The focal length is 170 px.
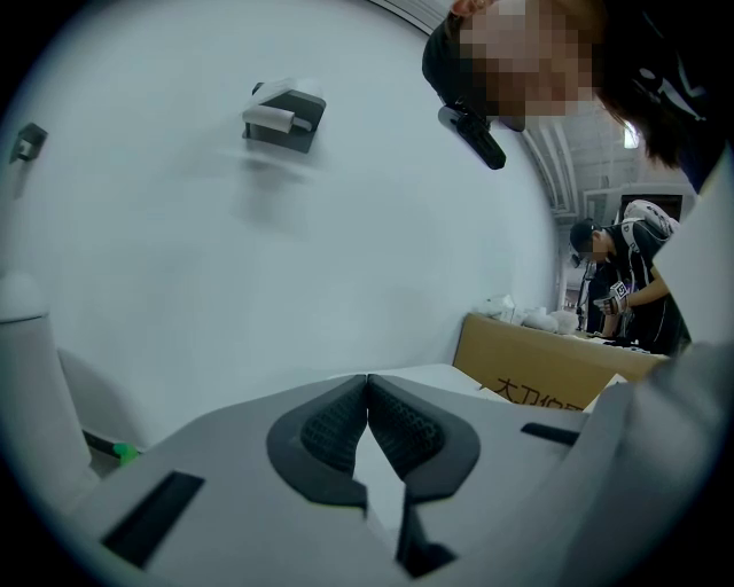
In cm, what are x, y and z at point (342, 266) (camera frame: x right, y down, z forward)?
(-6.3, -6.7, 44.3)

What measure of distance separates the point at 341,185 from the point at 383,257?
0.23m

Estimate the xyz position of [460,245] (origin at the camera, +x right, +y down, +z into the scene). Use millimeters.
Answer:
(373, -185, 629)

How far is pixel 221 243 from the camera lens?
0.31m

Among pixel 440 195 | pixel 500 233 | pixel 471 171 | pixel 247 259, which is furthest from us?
pixel 500 233

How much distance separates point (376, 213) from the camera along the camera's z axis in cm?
46.3

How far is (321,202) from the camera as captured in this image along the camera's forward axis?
398mm

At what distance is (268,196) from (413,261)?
1.455 ft

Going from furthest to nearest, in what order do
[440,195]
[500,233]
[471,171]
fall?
[500,233], [471,171], [440,195]

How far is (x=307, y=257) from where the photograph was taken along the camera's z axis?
0.40 meters

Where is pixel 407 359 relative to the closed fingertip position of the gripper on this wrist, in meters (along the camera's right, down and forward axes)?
(0.138, 0.188, 0.477)

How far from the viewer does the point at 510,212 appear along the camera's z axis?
0.82 m

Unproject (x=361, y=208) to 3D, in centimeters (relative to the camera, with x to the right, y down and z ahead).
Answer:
(-1.3, -22.9, 44.3)

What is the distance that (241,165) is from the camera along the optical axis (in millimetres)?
302

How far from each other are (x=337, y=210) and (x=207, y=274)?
35.0cm

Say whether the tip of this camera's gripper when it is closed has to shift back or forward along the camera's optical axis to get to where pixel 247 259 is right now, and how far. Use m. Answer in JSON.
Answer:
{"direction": "forward", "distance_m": 0.234}

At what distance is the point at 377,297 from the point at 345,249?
165 mm

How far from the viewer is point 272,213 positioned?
1.161ft

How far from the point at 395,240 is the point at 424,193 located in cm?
21.6

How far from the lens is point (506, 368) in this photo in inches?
20.36

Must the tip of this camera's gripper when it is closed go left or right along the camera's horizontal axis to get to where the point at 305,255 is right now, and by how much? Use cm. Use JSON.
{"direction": "left", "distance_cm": 15.6}

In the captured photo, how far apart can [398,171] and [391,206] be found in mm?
129

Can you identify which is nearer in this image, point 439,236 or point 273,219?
point 273,219

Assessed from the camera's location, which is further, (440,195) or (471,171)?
(471,171)

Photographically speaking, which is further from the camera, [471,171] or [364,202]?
[471,171]

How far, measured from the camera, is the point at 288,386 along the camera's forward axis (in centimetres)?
41.6

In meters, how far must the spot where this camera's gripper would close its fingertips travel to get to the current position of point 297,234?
0.38
